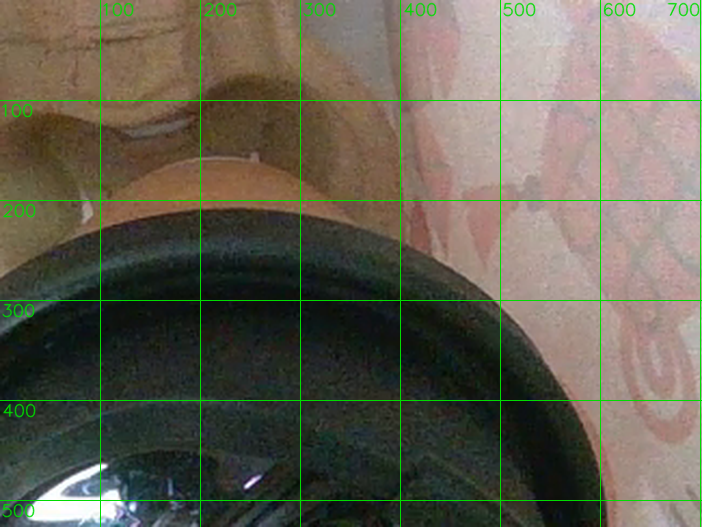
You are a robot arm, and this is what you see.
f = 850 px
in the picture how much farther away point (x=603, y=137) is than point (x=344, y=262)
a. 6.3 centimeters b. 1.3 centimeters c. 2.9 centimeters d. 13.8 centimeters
c.
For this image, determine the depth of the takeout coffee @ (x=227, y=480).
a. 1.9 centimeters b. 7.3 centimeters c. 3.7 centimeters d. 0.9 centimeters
b.
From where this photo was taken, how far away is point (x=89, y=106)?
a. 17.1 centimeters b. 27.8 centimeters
a.
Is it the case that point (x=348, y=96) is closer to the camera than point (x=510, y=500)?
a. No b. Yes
a.
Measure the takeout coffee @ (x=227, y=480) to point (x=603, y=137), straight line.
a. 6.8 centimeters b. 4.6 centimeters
a.
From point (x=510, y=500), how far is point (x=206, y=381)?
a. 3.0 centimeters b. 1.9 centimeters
a.
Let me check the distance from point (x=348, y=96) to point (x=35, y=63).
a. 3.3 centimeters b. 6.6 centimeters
b.
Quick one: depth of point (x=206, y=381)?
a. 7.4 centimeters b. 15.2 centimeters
a.
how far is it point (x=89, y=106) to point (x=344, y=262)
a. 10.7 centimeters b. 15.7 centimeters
a.
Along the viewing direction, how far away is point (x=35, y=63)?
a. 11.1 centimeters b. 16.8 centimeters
b.
